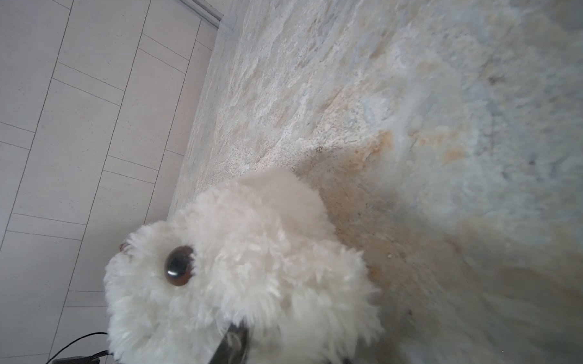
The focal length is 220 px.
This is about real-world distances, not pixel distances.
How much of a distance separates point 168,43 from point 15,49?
12.07 inches

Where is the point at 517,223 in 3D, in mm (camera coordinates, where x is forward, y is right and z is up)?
(77, 74, -13)

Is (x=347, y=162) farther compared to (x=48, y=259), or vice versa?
(x=48, y=259)

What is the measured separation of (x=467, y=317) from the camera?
0.255 ft

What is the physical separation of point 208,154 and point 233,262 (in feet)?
1.104

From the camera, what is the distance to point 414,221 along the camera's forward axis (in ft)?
0.328

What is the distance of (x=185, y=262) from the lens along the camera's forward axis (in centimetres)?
9.8

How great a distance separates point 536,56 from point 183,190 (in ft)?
1.742

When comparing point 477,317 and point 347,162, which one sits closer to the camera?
point 477,317

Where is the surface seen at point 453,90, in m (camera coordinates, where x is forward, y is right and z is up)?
(0.106, 0.071, 0.037)

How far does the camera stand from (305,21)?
0.771 ft

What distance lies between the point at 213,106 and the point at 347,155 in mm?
399

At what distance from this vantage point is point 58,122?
478mm

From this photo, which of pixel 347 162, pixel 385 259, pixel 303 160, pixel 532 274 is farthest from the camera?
pixel 303 160

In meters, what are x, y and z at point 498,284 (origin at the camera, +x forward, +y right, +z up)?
(0.075, 0.068, -0.032)

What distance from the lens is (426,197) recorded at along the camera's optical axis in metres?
0.100

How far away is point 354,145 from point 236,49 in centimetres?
38.0

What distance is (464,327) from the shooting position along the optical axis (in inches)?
3.05

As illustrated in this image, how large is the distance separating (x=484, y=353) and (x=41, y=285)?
0.789m

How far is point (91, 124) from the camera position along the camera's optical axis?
0.512 meters

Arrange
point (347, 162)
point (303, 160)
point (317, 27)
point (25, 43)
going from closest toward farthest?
point (347, 162) → point (303, 160) → point (317, 27) → point (25, 43)

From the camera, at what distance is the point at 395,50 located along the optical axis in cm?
13.6
